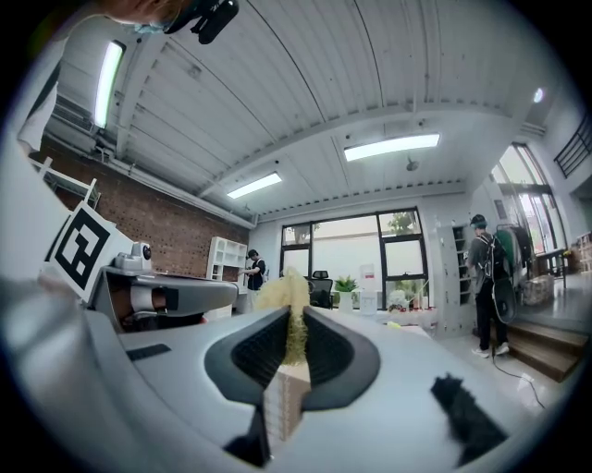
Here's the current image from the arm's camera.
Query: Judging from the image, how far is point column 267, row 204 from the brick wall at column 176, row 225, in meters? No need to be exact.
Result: About 2.3 metres apart.
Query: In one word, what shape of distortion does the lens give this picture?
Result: Fisheye
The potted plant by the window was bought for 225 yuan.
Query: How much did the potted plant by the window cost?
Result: 225 yuan
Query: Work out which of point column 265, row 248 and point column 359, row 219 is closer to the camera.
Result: Going with point column 359, row 219.
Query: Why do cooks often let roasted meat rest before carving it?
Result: Resting lets the juices settle back through the meat, so less runs out when it's cut.
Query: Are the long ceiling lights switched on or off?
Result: They're switched on.
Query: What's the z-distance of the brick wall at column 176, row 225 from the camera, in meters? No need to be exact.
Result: The brick wall at column 176, row 225 sits about 2.5 metres away.
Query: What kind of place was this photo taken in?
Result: It's a large indoor room like a workshop or studio, with a ribbed white ceiling and big windows.
